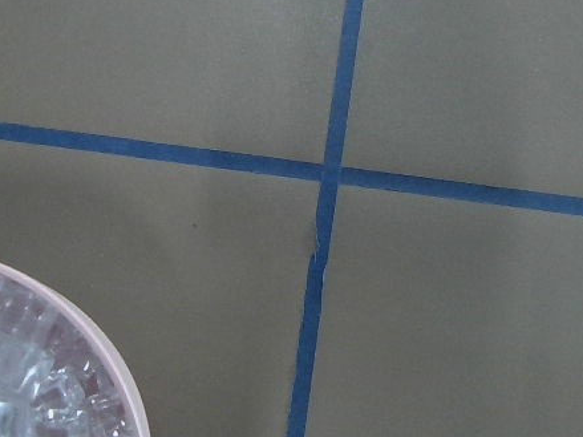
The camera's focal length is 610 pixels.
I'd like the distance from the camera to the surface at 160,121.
Somewhere near 35.1 centimetres.

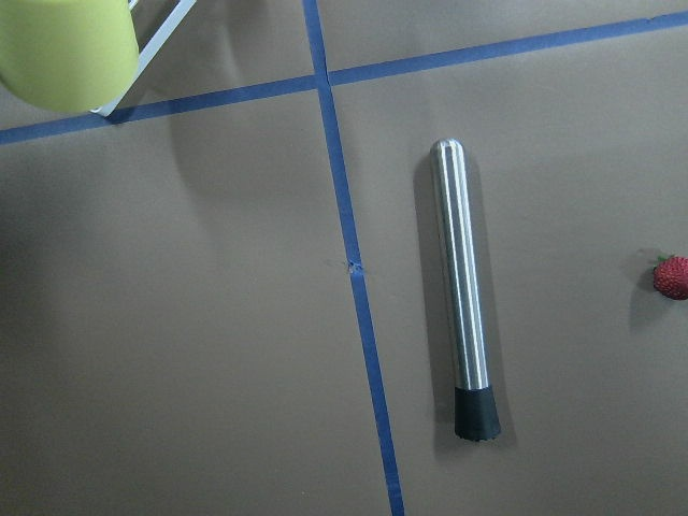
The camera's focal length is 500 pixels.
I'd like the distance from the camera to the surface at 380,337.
Somewhere near 36.4 centimetres.

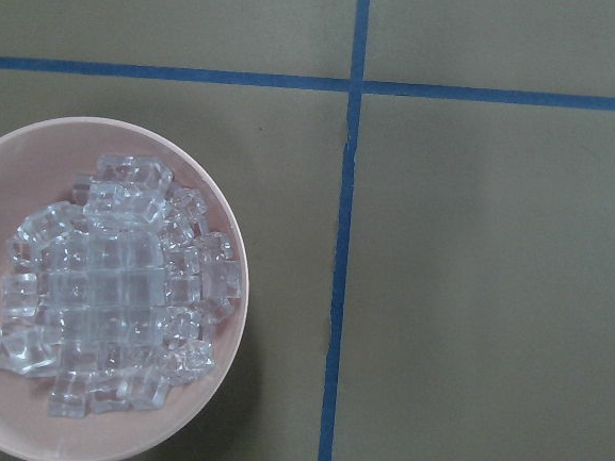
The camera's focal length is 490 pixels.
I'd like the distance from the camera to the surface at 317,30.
Somewhere near 39.2 centimetres.

